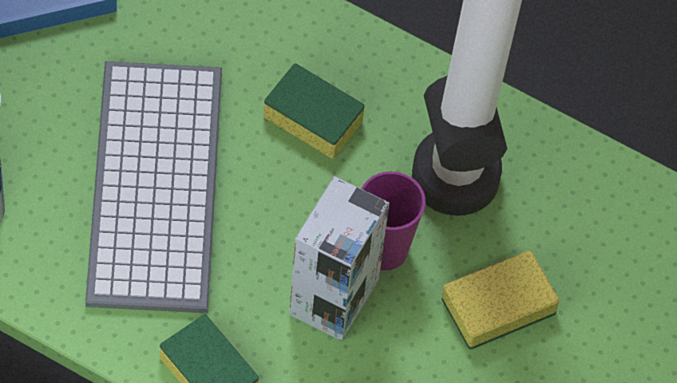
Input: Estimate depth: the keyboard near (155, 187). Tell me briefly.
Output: About 3.28 metres from the camera.
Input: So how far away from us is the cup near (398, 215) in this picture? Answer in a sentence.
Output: It's about 3.25 metres away.
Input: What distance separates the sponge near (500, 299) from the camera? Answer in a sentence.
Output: The sponge near (500, 299) sits about 3.22 metres away.
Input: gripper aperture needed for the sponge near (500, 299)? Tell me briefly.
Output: 0.07 metres or so.
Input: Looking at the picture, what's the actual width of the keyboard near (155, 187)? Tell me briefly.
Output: Around 0.13 metres, I'd say.
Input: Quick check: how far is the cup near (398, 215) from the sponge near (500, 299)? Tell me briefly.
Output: Close to 0.14 metres.
